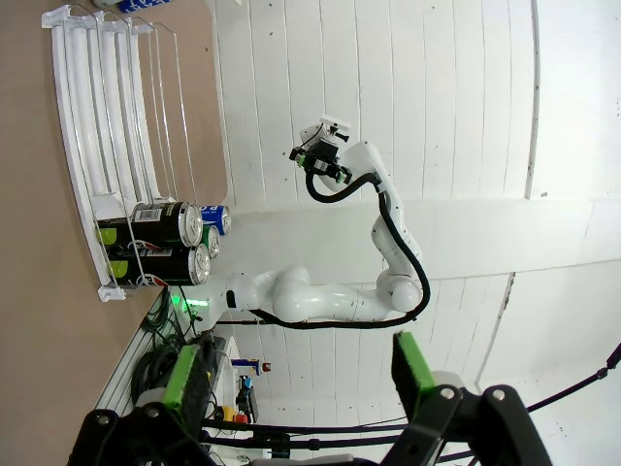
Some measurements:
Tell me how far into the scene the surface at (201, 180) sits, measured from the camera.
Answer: Around 0.8 m
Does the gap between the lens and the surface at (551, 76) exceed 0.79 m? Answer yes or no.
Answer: Yes
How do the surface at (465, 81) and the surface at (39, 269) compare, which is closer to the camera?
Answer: The surface at (39, 269)
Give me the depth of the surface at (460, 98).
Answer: Around 1.8 m
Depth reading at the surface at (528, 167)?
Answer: Around 2.0 m
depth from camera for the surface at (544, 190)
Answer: Around 2.1 m
